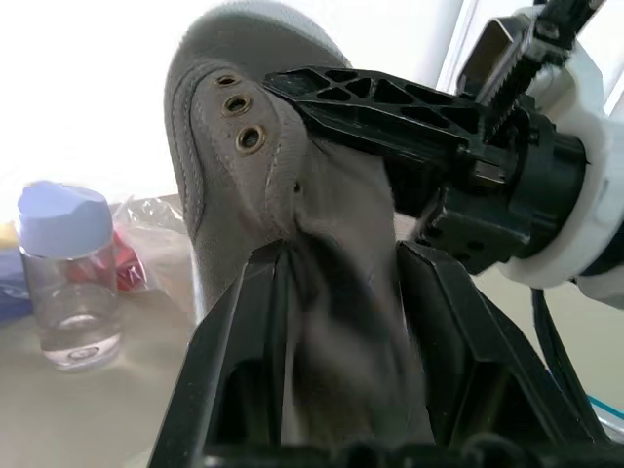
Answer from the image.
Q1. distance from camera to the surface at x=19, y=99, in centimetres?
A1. 44.0 cm

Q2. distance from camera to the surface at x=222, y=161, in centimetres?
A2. 9.9 cm

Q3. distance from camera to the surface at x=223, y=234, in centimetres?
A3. 11.1 cm

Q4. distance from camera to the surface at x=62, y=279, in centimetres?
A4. 24.1 cm

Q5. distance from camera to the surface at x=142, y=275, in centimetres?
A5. 32.2 cm

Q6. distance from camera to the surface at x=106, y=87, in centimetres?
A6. 50.1 cm

